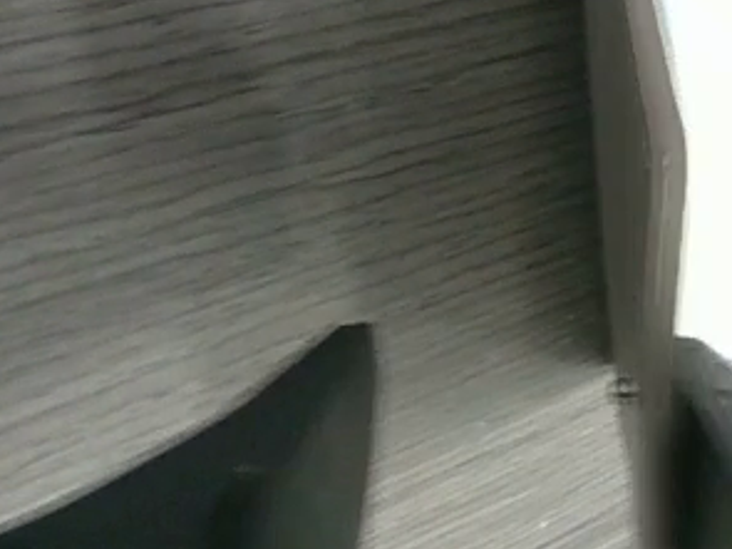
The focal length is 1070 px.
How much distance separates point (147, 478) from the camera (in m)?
0.098

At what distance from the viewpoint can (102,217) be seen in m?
0.149

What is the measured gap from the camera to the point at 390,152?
16.6cm

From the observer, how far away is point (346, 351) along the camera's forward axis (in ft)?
0.471

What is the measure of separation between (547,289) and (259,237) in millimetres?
61

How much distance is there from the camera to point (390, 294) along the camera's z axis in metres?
0.180

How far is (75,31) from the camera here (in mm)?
135

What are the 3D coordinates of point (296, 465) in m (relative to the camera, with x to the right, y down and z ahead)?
(-0.007, 0.019, 0.113)

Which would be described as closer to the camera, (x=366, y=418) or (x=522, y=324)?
(x=366, y=418)

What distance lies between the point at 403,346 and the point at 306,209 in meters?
0.035

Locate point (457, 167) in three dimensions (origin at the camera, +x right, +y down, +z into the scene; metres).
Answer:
(0.015, -0.017, 0.174)

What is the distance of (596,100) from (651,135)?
0.045 meters

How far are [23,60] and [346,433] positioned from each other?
6.0 cm

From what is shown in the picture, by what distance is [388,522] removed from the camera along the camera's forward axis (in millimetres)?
206

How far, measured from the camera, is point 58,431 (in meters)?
0.161

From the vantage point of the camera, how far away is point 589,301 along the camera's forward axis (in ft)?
0.673

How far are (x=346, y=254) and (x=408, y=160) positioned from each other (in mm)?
18

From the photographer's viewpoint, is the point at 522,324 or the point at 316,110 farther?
the point at 522,324

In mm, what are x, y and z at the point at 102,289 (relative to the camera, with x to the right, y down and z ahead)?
(-35, 2, 154)
